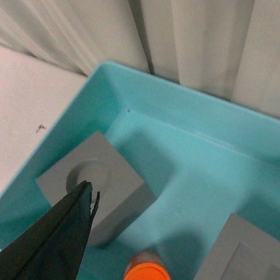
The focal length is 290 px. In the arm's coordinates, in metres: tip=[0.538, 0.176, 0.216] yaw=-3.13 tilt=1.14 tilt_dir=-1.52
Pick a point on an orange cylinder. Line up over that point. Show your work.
Orange cylinder: at (145, 274)
Where the gripper would land: (196, 266)
Error right in the picture ≈ -0.047 m
Error up in the picture ≈ -0.007 m
Picture right, in the arm's axes = (cos(yaw), sin(yaw)) = (cos(-3.13), sin(-3.13)) = (-1.000, -0.012)
Picture up, in the arm's axes = (-sin(yaw), cos(yaw)) = (0.012, -1.000)
Move = error right × picture right + error up × picture up = -0.047 × (-1.000, -0.012) + (-0.007) × (0.012, -1.000) = (0.047, 0.008) m
Goal = tip + move = (0.538, 0.176) + (0.047, 0.008) = (0.585, 0.184) m
Distance to move = √(0.047² + 0.008²) = 0.048 m
Lined up already (within 0.02 m)? 0.048 ≥ 0.02, so no
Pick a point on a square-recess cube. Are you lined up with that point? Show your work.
Square-recess cube: at (255, 259)
Where the gripper would land: (196, 266)
Error right in the picture ≈ 0.056 m
Error up in the picture ≈ 0.006 m
Picture right, in the arm's axes = (cos(yaw), sin(yaw)) = (cos(-3.13), sin(-3.13)) = (-1.000, -0.012)
Picture up, in the arm's axes = (-sin(yaw), cos(yaw)) = (0.012, -1.000)
Move = error right × picture right + error up × picture up = 0.056 × (-1.000, -0.012) + 0.006 × (0.012, -1.000) = (-0.056, -0.007) m
Goal = tip + move = (0.538, 0.176) + (-0.056, -0.007) = (0.482, 0.169) m
Distance to move = √((-0.056)² + (-0.007)²) = 0.056 m
Lined up (within 0.02 m)? 0.056 ≥ 0.02, so no
